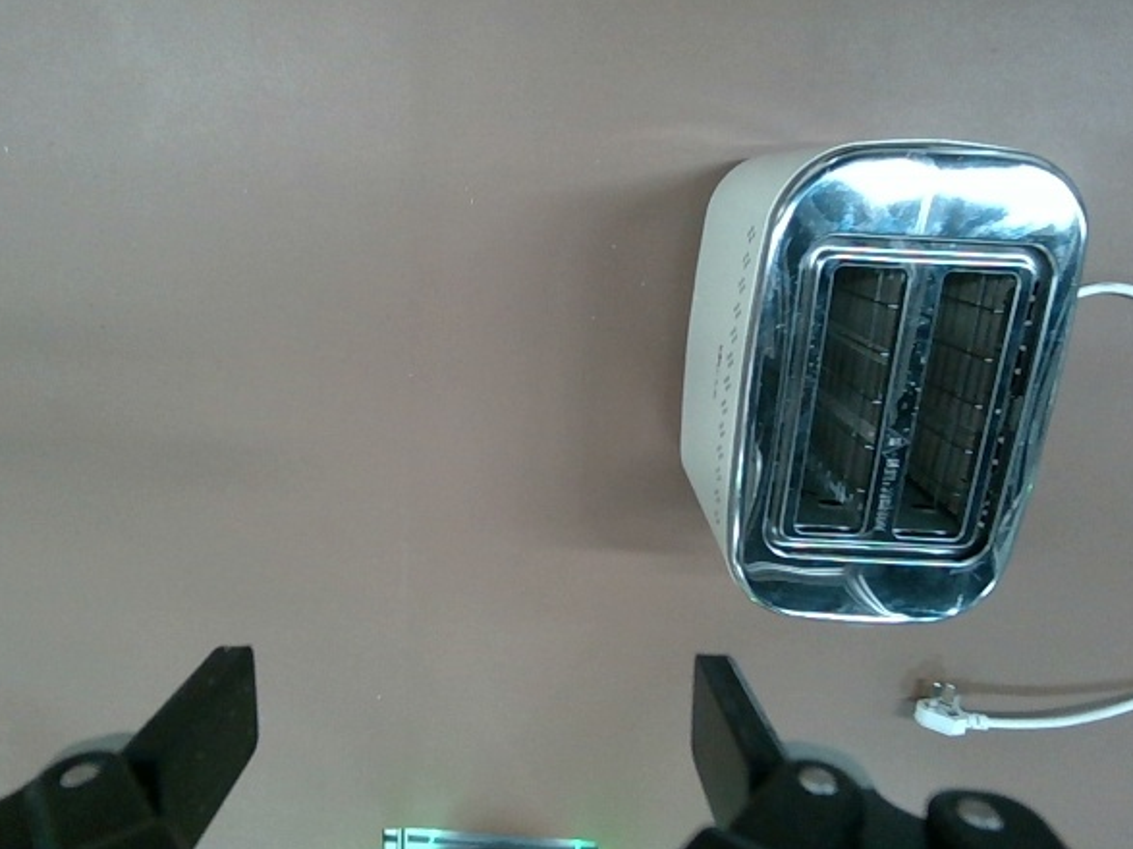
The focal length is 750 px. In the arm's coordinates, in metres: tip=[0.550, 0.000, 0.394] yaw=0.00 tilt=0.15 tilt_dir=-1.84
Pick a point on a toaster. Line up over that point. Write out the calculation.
Toaster: at (892, 433)
Going straight down, the gripper lands at: (530, 340)
Offset right in the image ≈ 0.188 m
Offset up in the image ≈ -0.016 m
Image right, in the arm's axes = (cos(yaw), sin(yaw)) = (cos(0.00), sin(0.00)) = (1.000, 0.000)
Image up, in the arm's axes = (-sin(yaw), cos(yaw)) = (0.000, 1.000)
Move = offset right · image right + offset up · image up = 0.188 · (1.000, 0.000) + (-0.016) · (0.000, 1.000) = (0.188, -0.016) m
New position = tip + move = (0.550, 0.000) + (0.188, -0.016) = (0.738, -0.016) m
Distance to move = √(0.188² + (-0.016)²) = 0.189 m
Lined up before moving (within 0.02 m)? 0.189 ≥ 0.02, so no
